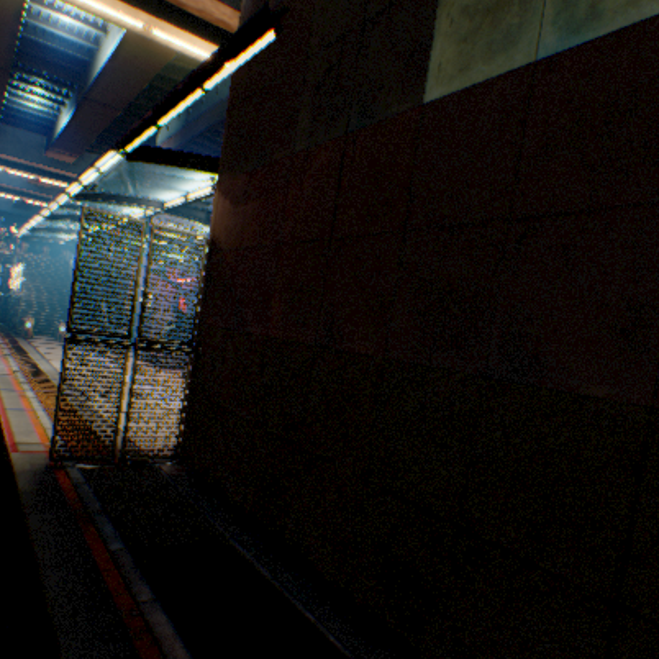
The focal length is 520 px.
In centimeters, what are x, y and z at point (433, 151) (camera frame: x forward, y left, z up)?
(605, -118, 201)

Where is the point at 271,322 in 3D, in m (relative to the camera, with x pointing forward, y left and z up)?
(8.68, 0.96, 0.12)

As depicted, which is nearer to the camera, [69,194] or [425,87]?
[425,87]

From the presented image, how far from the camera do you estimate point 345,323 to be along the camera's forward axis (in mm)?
7005

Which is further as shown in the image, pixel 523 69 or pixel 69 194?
pixel 69 194

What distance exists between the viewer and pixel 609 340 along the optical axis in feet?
13.5

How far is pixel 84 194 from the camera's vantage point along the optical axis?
58.5 feet

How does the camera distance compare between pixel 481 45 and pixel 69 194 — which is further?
pixel 69 194

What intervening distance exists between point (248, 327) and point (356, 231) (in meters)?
3.17

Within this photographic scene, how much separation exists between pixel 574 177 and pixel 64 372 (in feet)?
29.7

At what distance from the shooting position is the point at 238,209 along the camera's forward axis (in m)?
10.3

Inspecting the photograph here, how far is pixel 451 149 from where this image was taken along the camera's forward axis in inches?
229

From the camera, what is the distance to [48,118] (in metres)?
37.4

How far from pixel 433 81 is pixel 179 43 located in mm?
15560

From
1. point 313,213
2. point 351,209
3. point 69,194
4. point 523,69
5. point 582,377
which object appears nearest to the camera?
point 582,377

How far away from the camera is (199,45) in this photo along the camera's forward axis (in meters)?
18.7

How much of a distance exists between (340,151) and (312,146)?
84 cm

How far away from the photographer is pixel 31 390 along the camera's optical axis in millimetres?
16796

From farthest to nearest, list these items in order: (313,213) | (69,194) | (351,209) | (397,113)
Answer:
1. (69,194)
2. (313,213)
3. (351,209)
4. (397,113)

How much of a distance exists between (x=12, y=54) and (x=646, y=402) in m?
30.5

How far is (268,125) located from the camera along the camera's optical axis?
9.69m

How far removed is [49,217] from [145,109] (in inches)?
538

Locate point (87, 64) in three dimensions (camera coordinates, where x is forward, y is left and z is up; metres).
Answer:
(28.76, 12.86, 14.05)
